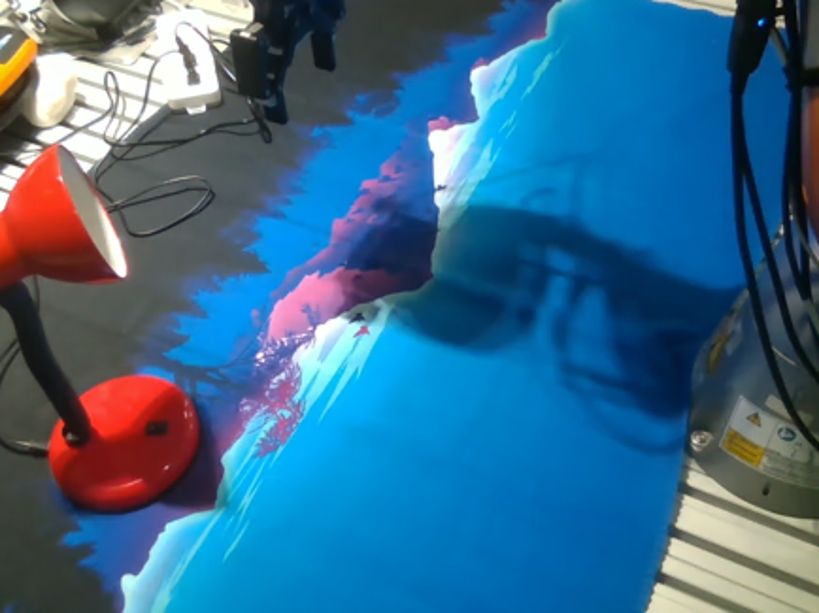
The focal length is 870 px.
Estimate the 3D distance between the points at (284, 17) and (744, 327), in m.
0.466
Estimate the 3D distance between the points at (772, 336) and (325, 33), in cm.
48.4
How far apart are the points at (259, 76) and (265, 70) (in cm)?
0.8
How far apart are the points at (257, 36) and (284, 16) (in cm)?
4.2
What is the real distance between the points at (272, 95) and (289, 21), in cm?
6.6
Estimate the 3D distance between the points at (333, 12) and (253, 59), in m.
0.135
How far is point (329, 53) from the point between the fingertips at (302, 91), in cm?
4.6
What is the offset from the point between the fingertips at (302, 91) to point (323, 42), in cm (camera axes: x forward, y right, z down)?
0.1, 2.0, -4.8
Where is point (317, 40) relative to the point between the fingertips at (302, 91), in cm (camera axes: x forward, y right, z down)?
0.3, 1.4, -5.0
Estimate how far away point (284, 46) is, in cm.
75.7
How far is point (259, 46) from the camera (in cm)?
72.4
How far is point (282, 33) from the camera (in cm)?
75.1
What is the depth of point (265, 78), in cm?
74.6
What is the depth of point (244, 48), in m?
0.727
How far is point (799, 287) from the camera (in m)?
0.675
